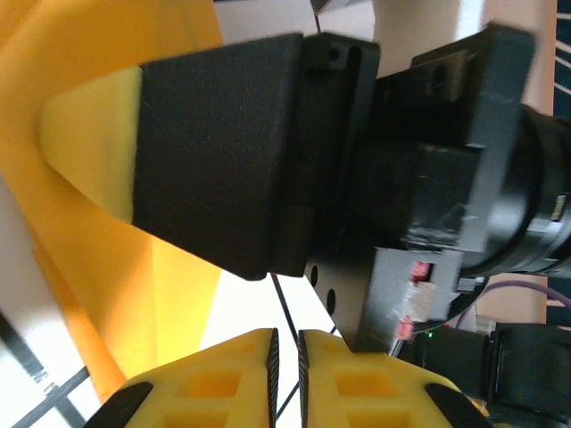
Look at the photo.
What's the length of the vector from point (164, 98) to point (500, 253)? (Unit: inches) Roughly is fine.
around 4 in
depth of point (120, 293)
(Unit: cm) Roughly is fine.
around 12 cm
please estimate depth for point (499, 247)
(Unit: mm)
around 101 mm
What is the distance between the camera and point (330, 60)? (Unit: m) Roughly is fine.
around 0.08 m
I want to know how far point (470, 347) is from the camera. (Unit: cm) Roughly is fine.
around 33 cm
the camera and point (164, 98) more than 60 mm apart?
yep
